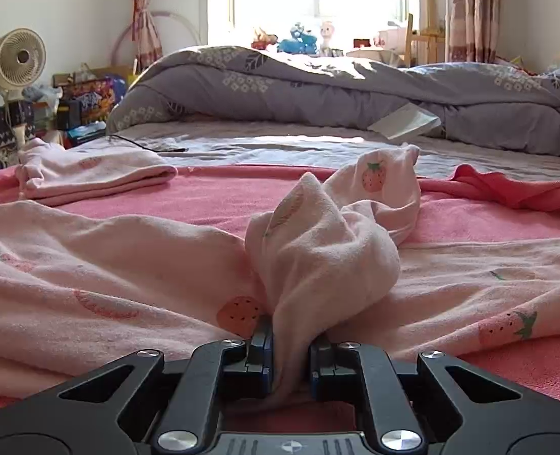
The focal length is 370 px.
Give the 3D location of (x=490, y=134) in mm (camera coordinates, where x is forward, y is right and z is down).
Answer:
(832, 523, -236)

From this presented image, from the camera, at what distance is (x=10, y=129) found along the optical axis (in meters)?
1.285

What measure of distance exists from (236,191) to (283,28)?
2933mm

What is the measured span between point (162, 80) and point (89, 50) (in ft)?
5.359

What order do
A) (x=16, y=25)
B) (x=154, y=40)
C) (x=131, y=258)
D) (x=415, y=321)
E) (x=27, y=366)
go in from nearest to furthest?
(x=27, y=366) → (x=415, y=321) → (x=131, y=258) → (x=16, y=25) → (x=154, y=40)

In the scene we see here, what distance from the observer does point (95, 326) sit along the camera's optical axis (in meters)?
0.115

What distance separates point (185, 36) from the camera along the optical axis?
2328 mm

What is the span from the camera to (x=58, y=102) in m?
1.605

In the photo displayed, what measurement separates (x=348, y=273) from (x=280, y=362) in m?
0.035

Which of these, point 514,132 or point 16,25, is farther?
point 16,25

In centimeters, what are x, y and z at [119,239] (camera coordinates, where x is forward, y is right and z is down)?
(17.8, -8.0, 0.6)

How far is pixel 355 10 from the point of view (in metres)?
2.714

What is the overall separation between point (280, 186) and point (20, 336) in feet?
1.122

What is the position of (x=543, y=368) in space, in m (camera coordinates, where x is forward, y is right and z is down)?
(0.126, 0.112, 0.060)

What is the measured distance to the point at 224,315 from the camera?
144mm

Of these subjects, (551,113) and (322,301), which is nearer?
(322,301)

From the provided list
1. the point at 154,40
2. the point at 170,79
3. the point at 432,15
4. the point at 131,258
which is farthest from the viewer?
the point at 154,40

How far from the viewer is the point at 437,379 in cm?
7.1

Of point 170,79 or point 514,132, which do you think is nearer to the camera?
point 514,132

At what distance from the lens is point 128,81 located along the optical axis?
2.085 metres

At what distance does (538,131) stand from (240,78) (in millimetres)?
814

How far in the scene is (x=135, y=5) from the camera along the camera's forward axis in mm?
2148

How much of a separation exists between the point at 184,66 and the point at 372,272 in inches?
42.91
